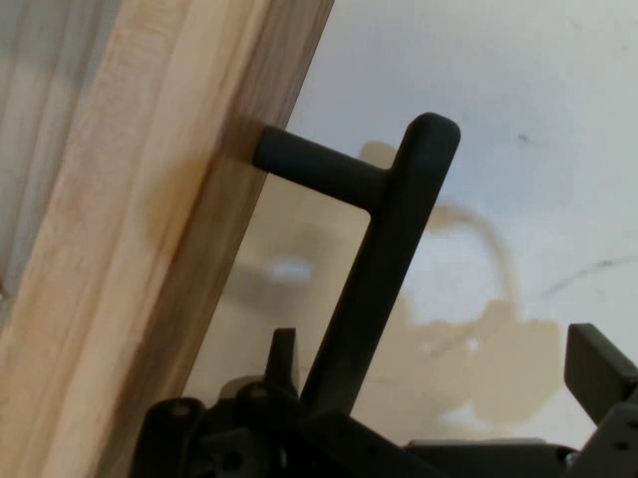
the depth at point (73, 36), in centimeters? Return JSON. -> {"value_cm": 25.1}
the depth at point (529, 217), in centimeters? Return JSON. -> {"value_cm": 24.2}
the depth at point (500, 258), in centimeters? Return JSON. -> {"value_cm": 24.3}
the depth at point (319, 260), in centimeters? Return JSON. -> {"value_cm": 25.0}
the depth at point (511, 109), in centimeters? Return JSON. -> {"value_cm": 24.1}
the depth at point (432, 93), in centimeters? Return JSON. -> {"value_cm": 24.2}
